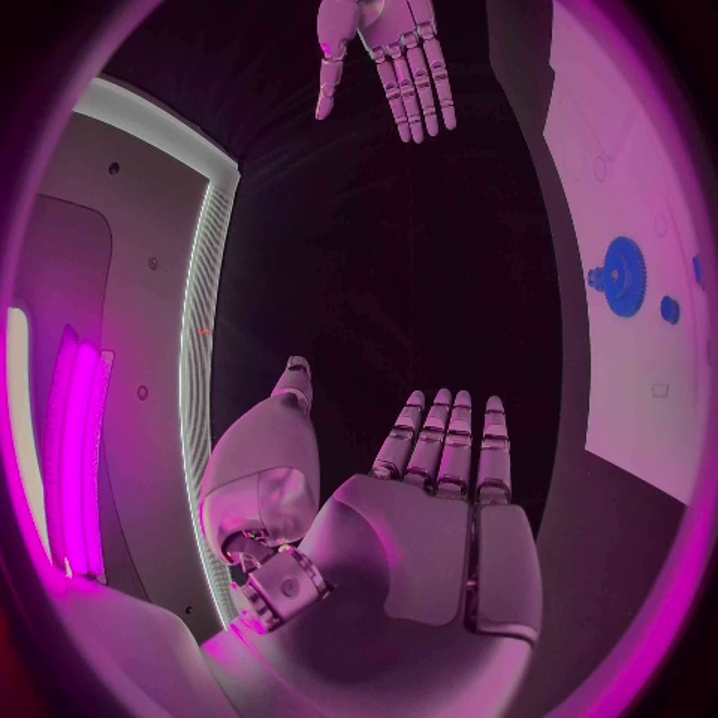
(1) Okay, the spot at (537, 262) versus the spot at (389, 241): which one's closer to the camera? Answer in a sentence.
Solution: Between the spot at (537, 262) and the spot at (389, 241), the one closer to the camera is the spot at (537, 262).
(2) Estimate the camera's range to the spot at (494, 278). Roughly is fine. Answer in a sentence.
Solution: The spot at (494, 278) appears at a camera distance of 48 cm.
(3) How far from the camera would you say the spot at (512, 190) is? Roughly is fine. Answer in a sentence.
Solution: The spot at (512, 190) appears at a camera distance of 47 cm.
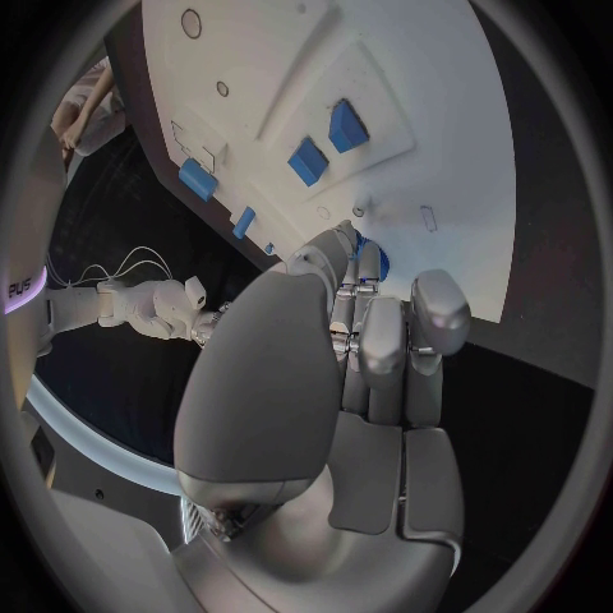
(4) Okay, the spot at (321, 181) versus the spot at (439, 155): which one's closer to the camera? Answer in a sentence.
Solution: Between the spot at (321, 181) and the spot at (439, 155), the one closer to the camera is the spot at (439, 155).
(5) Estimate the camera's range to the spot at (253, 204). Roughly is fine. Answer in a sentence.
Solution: The spot at (253, 204) appears at a camera distance of 23 cm.
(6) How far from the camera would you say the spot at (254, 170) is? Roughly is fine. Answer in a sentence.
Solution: The spot at (254, 170) appears at a camera distance of 17 cm.
